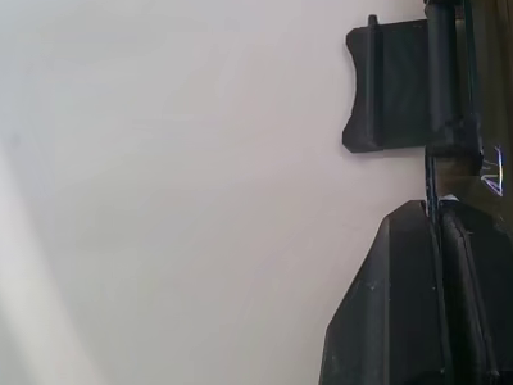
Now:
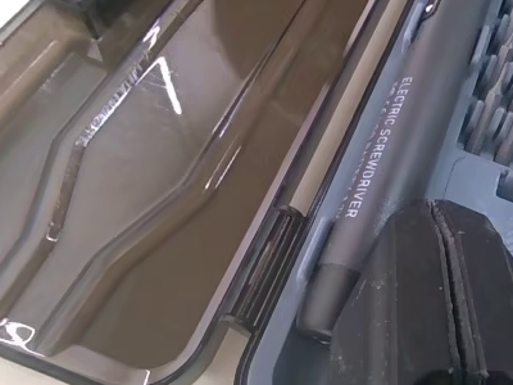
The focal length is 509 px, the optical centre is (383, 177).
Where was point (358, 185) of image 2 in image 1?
out of view
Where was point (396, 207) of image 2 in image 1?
moved
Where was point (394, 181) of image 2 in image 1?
out of view
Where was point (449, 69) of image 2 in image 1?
out of view
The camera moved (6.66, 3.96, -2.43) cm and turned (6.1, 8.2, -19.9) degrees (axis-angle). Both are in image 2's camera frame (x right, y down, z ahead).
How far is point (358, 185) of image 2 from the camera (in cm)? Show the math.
Match in image 1: out of view, so can't triangulate
Depth ~ 12.0 cm
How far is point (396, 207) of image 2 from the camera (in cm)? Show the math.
Match in image 1: it moved, so can't triangulate
Depth ~ 11.7 cm
